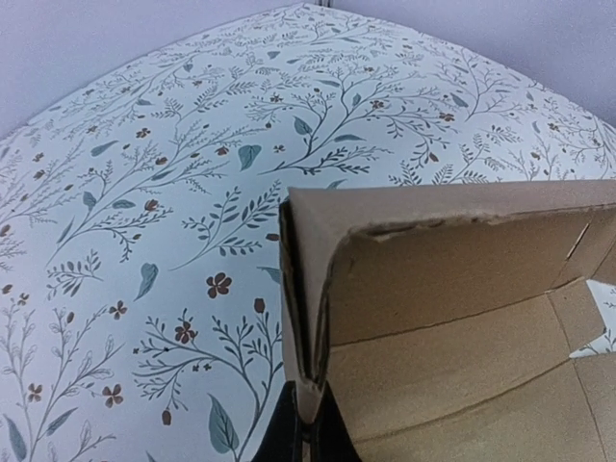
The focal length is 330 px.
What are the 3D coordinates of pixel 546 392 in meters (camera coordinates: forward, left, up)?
(0.137, -0.139, -0.096)

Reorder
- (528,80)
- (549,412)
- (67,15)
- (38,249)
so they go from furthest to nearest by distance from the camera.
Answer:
(528,80) → (67,15) → (38,249) → (549,412)

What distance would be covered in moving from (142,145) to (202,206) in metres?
0.115

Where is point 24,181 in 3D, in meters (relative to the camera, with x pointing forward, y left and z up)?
(0.261, 0.301, 0.048)

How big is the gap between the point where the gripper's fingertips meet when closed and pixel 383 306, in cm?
6.3

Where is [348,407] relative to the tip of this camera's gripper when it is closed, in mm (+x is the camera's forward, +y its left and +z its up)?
(48, -21, -34)

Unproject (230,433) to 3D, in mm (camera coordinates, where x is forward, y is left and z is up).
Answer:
(138, 37, -103)

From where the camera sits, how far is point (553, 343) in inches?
6.11

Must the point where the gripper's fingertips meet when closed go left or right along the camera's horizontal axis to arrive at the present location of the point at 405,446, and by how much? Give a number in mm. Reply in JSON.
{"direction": "right", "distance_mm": 48}

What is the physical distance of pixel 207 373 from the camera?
6.22 inches

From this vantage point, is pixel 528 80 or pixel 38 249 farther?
pixel 528 80

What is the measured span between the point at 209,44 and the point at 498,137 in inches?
16.95

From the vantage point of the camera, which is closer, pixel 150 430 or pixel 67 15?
pixel 150 430

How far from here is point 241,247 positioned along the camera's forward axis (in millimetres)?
210

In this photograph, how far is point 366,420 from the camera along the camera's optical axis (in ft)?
0.449

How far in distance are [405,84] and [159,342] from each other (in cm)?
36.4

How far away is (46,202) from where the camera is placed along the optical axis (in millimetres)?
240

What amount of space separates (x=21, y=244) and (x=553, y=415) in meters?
0.404

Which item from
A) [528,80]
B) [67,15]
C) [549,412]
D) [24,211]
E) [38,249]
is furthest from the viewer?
[528,80]

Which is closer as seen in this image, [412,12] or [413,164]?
[413,164]

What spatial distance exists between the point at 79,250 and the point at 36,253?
0.161 ft

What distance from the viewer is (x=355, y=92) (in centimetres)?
33.6

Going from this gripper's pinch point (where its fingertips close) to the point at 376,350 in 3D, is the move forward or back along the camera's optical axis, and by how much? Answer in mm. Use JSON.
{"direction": "forward", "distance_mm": 65}

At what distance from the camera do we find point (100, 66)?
0.402 m

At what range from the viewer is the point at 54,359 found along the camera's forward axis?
154 millimetres

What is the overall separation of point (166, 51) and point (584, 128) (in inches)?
25.21

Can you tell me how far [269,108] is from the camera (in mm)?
316
